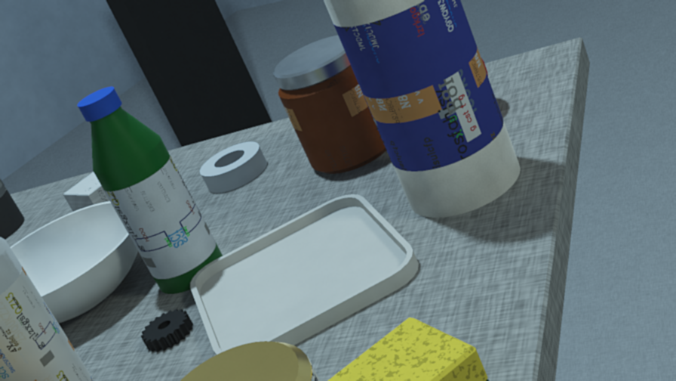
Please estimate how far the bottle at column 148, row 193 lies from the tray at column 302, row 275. 13.4 cm
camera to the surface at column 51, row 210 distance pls 107.3 cm
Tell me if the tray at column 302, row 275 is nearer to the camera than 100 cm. yes
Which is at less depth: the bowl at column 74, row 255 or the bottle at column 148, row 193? the bottle
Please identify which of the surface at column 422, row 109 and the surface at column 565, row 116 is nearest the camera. the surface at column 422, row 109
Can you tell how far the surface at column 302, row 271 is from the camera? 71.2 cm
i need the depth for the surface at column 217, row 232 84.2 cm
